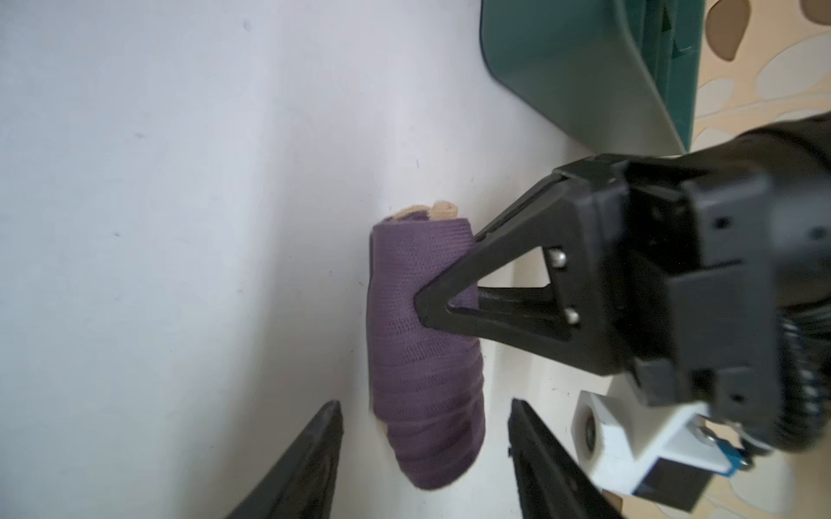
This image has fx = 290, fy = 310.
In this image, is the rolled purple sock located at (418, 386) less than 1.5 centimetres from the tips of the fingers? No.
